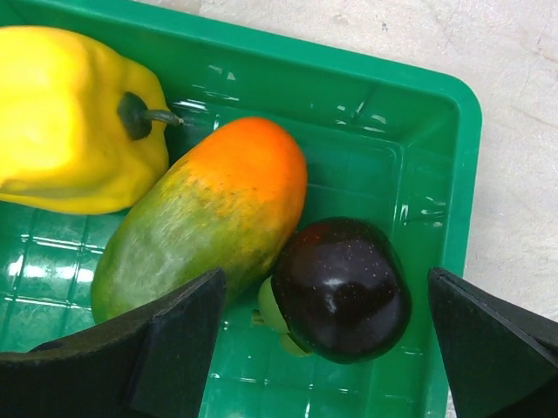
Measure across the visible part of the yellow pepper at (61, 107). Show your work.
Actual size ≈ 7.2 cm
Edges: (61, 29), (61, 212)
Size in the image = 212 − 29 = 183 px
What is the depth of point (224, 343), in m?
0.196
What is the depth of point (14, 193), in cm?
14.1
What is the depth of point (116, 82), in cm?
15.1
